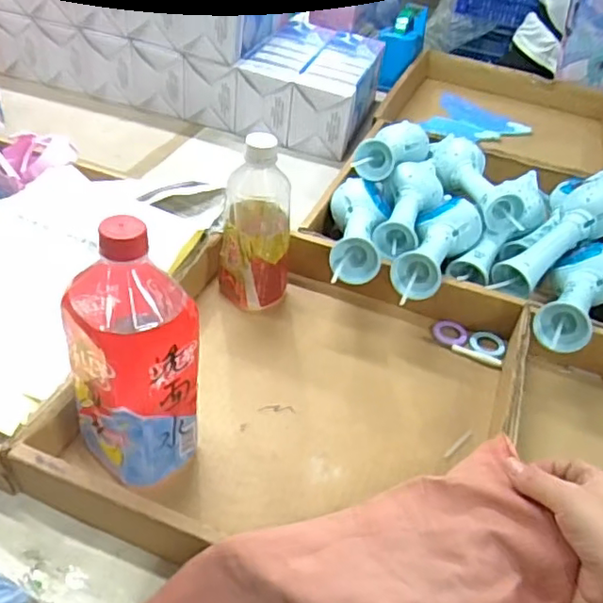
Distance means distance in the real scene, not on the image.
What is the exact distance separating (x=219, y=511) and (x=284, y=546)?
9.0 centimetres

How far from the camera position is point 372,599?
38.4cm

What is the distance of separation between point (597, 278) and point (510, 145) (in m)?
0.438

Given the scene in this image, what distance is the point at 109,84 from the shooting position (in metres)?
0.997

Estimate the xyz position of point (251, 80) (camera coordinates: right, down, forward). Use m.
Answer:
(-0.075, -0.328, 0.907)

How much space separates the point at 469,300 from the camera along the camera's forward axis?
66.3cm

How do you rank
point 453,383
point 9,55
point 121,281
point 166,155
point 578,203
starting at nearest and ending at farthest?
point 121,281 < point 453,383 < point 578,203 < point 166,155 < point 9,55

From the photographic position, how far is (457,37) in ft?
6.925

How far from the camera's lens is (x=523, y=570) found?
0.424 m

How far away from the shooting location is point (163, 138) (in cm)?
97.0

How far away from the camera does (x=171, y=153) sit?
90.7 centimetres

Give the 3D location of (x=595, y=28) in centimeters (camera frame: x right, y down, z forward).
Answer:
(51.1, -47.3, 106.1)

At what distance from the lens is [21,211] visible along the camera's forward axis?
65.5 centimetres

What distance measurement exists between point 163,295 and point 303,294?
0.991 feet

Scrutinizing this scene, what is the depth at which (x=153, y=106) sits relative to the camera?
3.262 ft

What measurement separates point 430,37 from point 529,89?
1.174 m

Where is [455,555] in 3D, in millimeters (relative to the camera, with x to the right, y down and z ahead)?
(105, 173, 417)

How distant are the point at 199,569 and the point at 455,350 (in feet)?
1.168

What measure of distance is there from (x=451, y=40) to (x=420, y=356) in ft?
5.954

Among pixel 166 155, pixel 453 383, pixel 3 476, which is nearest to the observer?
pixel 3 476

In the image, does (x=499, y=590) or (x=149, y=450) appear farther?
(x=149, y=450)

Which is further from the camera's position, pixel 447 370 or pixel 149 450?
pixel 447 370
